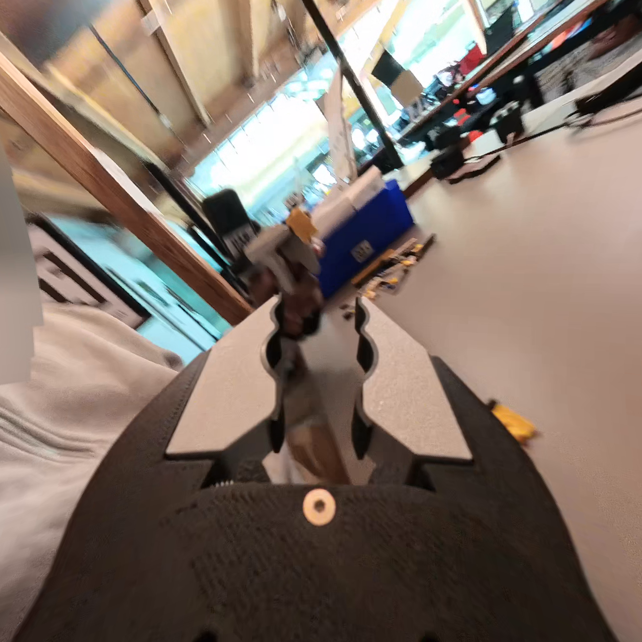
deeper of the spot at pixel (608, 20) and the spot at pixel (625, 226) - The spot at pixel (608, 20).
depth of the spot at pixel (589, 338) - 0.17 m.
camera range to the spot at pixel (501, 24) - 2.44 m.
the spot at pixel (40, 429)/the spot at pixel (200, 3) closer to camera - The spot at pixel (40, 429).
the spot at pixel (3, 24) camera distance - 1.50 m.
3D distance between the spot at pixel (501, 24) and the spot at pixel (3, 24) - 3.68 m.
